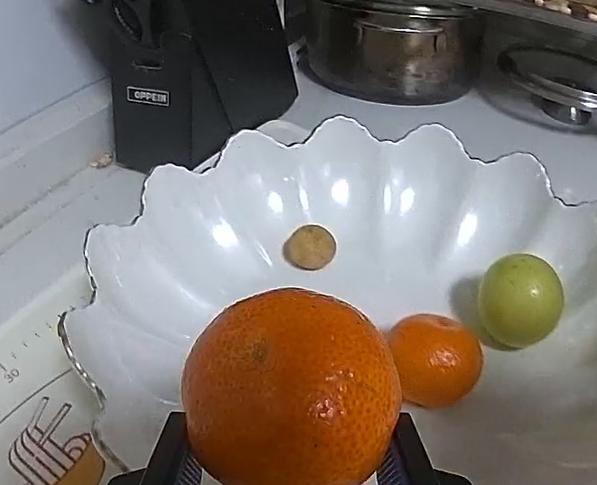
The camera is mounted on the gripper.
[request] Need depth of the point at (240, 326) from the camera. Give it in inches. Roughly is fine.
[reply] Somewhere near 4 in.
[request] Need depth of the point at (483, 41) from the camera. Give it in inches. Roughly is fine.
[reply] Somewhere near 23 in.
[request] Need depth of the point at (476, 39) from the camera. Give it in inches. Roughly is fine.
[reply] Somewhere near 21 in.
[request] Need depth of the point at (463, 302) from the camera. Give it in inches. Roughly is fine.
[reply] Somewhere near 12 in.
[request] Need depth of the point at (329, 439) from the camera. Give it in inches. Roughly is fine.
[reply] Somewhere near 4 in.
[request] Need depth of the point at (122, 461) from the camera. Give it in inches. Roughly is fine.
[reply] Somewhere near 6 in.
